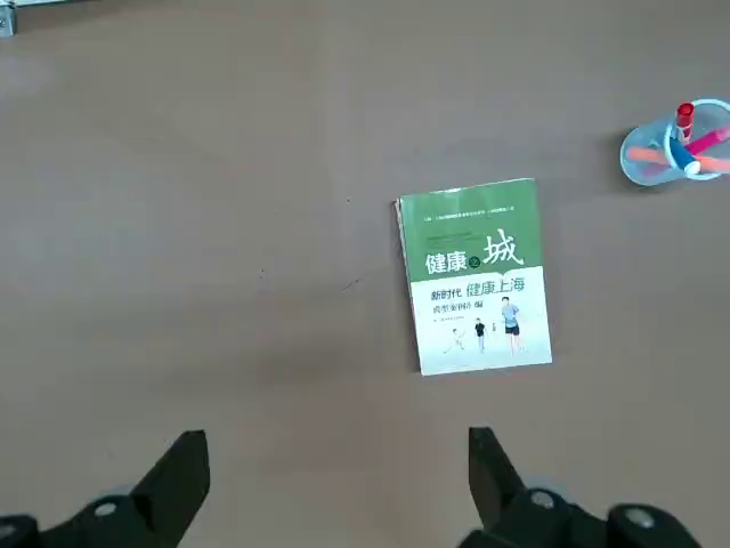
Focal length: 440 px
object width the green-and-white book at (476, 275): 0.176 metres
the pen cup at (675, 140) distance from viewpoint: 0.525 metres
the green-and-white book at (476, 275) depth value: 0.575 metres
